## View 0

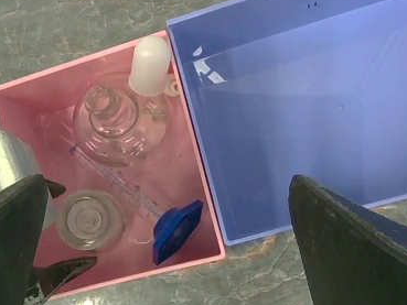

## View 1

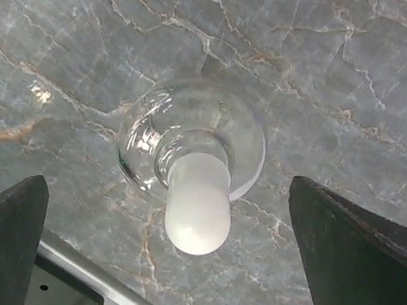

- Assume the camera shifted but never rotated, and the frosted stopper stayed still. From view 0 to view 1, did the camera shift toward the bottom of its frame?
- no
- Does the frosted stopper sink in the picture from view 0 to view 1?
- yes
